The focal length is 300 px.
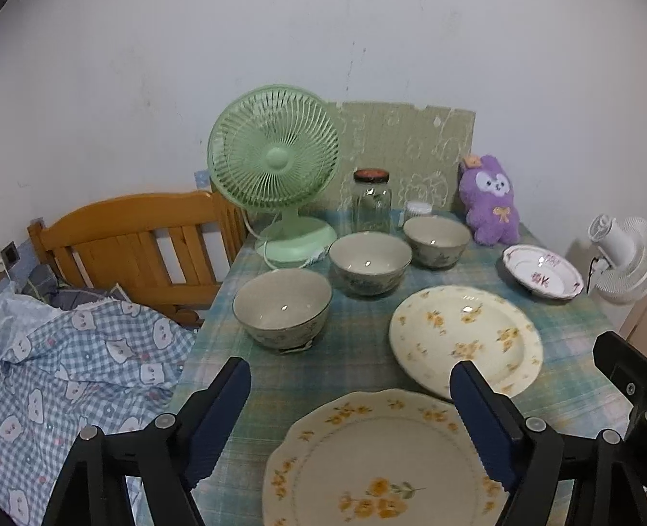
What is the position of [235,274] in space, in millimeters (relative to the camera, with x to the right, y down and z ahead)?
(-164, 20, 533)

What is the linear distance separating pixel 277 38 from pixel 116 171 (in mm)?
549

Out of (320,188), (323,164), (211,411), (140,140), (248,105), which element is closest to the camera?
(211,411)

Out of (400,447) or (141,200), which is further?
(141,200)

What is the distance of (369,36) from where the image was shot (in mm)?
492

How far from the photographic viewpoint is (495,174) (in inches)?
22.47

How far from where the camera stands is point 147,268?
2.604 feet

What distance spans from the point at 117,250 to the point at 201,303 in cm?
32.8

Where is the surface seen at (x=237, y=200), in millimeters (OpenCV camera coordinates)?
(-143, -103, 469)

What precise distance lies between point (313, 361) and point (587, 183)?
2.993 feet

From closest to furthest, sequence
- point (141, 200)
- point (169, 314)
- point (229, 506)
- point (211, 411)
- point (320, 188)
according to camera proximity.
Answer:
point (211, 411), point (229, 506), point (320, 188), point (141, 200), point (169, 314)

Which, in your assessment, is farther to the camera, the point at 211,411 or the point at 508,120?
the point at 508,120

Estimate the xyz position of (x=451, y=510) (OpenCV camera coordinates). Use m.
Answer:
(0.107, 0.216, 0.172)

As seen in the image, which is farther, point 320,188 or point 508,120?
point 508,120

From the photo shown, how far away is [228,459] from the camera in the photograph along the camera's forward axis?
0.804ft

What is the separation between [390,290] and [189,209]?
0.534 m

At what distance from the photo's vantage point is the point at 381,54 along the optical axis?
1.680 ft

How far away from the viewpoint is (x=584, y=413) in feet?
0.722

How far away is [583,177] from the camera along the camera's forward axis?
0.591 metres

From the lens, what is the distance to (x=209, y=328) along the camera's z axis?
41.6 cm

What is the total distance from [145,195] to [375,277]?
0.642 m

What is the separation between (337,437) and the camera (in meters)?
0.249

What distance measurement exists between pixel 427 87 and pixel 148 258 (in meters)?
0.863
